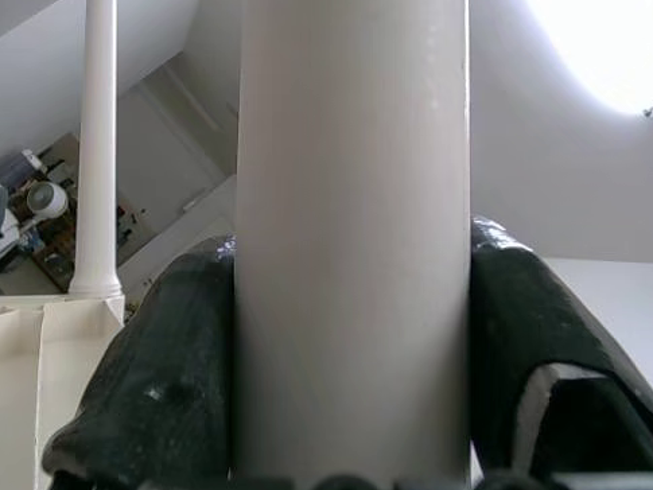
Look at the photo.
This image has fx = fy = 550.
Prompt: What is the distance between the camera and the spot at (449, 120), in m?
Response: I'd say 0.070 meters.

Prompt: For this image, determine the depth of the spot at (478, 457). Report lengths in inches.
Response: I'd estimate 2.9 inches.

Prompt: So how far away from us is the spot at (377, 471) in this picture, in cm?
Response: The spot at (377, 471) sits about 6.9 centimeters away.

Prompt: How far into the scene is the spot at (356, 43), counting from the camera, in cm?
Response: Estimated at 6.7 centimeters.

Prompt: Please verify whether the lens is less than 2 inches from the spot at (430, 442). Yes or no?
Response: no

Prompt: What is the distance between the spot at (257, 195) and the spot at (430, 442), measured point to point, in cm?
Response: Best guess: 3.8 centimeters.

